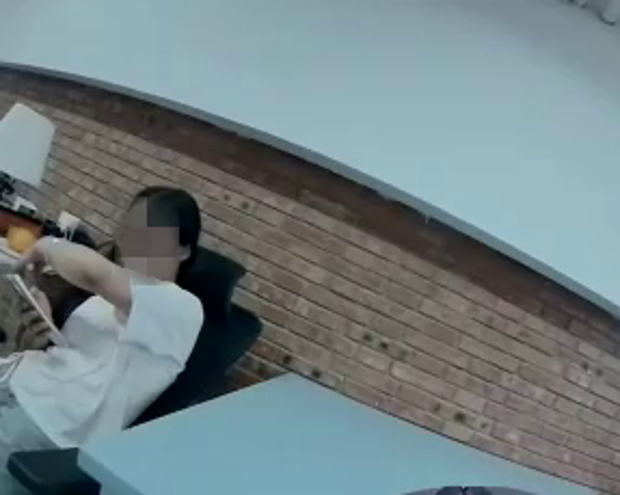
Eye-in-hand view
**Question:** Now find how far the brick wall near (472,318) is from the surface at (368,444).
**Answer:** 23.0 in

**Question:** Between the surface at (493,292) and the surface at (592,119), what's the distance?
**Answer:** 32.3 in

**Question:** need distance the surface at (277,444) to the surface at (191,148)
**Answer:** 48.8 in

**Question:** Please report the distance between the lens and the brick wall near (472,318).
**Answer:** 39.1 in

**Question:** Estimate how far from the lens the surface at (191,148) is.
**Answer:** 56.7 in

